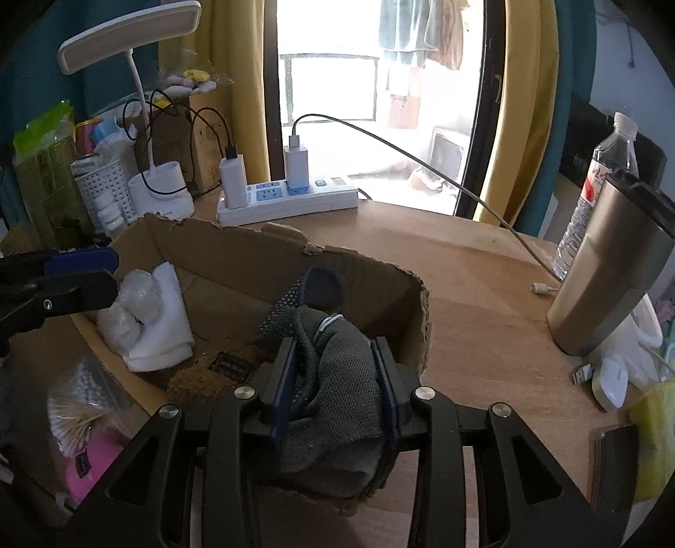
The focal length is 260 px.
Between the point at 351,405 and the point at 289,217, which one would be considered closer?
the point at 351,405

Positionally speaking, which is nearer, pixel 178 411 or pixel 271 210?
pixel 178 411

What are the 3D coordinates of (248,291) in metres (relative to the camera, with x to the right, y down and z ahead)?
(-0.073, 0.013, 0.215)

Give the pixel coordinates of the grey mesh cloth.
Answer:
(338, 405)

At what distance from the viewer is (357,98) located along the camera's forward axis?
1.431 metres

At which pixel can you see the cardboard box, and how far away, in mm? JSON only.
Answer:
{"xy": [236, 257], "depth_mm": 195}

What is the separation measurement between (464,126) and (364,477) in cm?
162.2

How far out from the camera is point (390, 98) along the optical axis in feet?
4.351

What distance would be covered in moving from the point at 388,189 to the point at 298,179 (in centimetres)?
167.7

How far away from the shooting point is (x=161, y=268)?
21.1 centimetres

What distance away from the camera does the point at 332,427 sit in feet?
0.249

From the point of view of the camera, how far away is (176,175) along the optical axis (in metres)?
0.322

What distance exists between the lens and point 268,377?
0.090m

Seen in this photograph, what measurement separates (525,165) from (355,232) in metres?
0.732

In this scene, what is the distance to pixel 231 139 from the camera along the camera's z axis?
42.3 centimetres

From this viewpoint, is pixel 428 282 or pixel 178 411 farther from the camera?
pixel 428 282

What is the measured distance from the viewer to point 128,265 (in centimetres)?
19.6

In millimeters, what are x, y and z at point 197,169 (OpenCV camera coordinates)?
(-223, -175, 359)

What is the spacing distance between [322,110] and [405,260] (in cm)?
178.0
